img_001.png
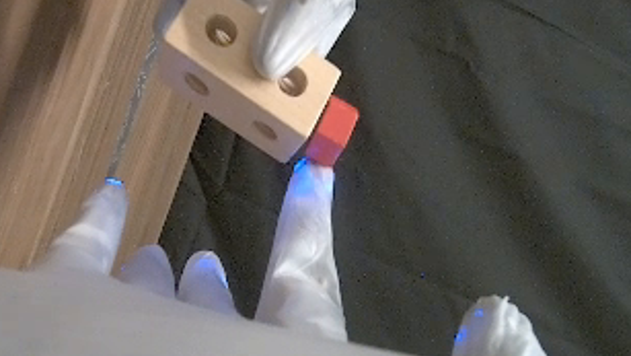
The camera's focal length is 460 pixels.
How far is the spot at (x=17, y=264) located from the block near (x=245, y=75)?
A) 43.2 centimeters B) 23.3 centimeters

B

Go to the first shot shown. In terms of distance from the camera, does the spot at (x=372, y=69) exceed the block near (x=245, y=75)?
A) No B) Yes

B

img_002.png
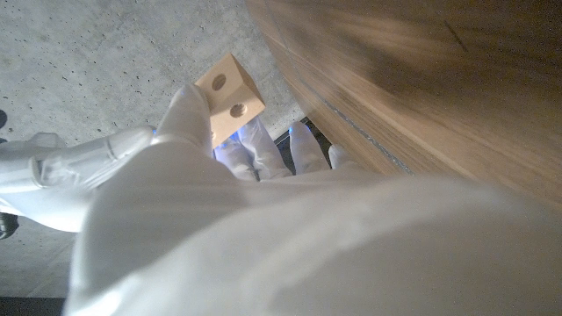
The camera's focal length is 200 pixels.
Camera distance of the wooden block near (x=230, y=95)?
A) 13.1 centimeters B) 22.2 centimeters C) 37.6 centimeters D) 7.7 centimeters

A

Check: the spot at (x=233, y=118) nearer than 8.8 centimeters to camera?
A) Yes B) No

B

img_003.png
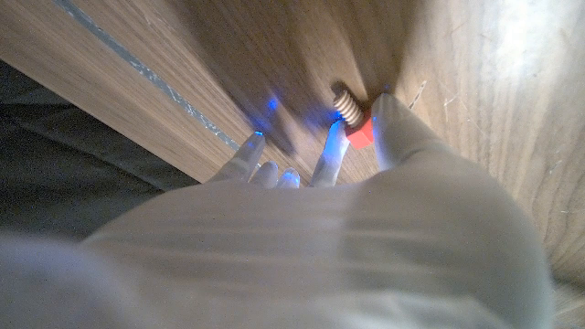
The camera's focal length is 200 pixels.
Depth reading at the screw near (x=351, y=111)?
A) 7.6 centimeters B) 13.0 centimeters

B

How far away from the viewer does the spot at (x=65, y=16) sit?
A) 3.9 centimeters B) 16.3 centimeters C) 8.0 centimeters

B

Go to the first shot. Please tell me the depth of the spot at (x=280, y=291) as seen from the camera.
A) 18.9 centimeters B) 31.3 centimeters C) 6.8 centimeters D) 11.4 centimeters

D

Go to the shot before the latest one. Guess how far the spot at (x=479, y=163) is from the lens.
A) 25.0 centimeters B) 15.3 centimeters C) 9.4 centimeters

B

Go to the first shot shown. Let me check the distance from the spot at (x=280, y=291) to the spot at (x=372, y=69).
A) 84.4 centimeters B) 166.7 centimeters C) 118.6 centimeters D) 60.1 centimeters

D

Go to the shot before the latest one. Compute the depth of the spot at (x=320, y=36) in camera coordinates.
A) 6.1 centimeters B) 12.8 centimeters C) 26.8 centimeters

C

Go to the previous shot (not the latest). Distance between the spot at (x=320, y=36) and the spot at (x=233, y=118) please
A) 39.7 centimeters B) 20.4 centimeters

B

